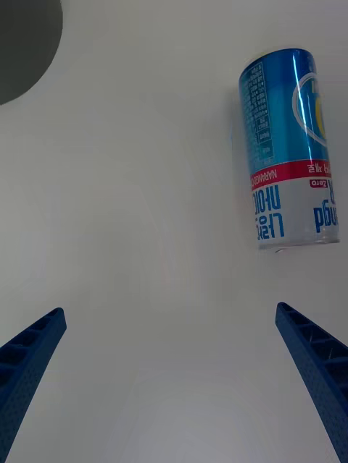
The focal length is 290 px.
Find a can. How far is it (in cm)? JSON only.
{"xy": [291, 149], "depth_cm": 17.9}
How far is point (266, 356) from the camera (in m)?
0.208
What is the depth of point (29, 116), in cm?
27.7
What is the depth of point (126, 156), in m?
0.253
